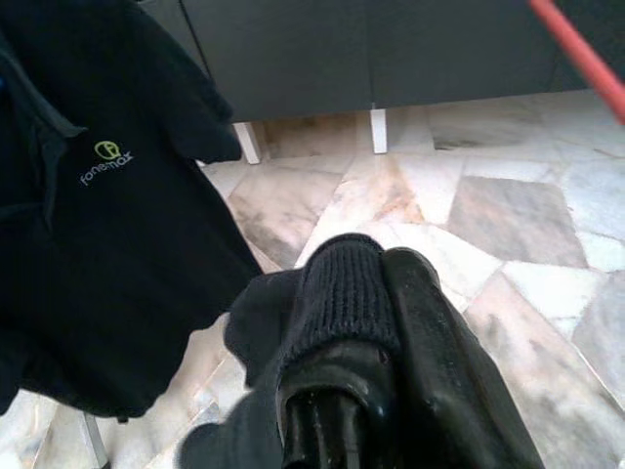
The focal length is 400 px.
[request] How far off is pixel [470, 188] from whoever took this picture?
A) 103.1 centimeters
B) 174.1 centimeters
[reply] A
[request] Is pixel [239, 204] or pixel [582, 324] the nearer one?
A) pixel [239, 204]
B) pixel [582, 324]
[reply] B
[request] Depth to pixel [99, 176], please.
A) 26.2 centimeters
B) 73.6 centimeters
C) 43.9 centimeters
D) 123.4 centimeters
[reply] C
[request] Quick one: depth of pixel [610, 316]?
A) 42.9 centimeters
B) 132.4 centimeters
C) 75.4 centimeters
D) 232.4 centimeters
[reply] C
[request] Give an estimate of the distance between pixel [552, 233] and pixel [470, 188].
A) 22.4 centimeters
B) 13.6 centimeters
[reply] A
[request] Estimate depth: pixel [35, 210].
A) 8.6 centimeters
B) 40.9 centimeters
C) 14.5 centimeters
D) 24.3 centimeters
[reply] B
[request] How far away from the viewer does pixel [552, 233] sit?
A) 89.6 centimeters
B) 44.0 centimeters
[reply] A
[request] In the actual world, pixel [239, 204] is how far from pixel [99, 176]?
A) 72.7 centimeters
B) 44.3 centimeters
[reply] A
